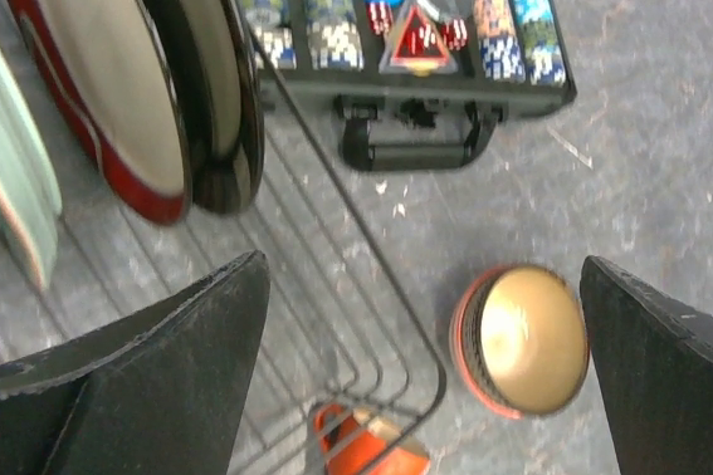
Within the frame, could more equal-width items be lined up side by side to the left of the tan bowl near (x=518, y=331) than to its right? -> yes
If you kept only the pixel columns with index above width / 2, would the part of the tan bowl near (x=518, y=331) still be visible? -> yes
